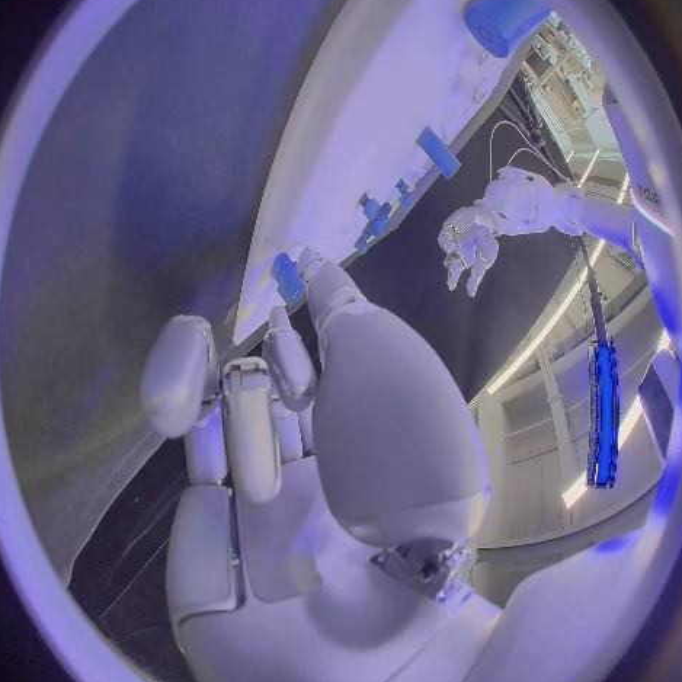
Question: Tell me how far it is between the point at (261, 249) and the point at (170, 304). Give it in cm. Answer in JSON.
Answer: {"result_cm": 5.4}

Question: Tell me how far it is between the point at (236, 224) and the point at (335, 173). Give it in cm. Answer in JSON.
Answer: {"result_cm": 5.2}

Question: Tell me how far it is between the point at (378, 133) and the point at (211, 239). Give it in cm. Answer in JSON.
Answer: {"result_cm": 9.2}

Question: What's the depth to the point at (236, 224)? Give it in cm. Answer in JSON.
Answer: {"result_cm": 7.8}

